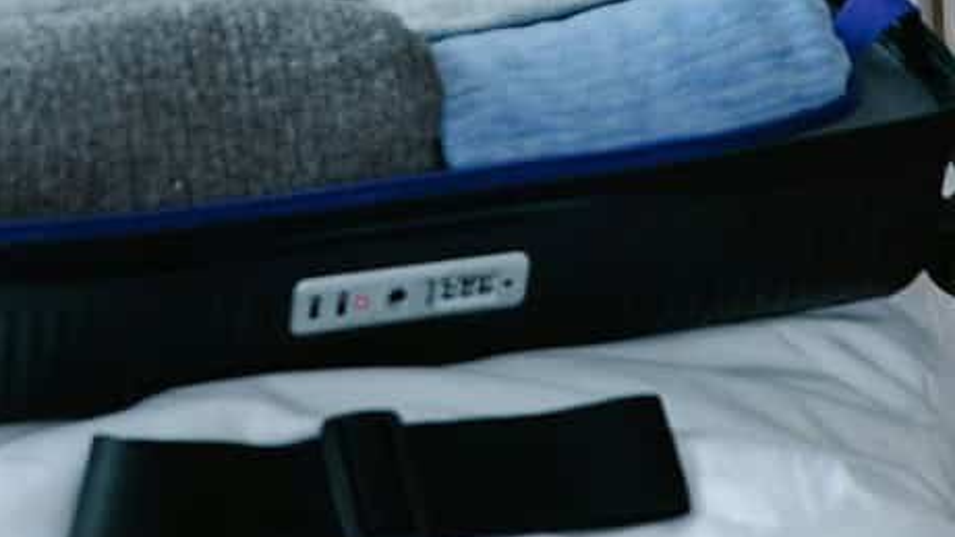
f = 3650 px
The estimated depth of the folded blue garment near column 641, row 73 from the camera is 4.3 ft.
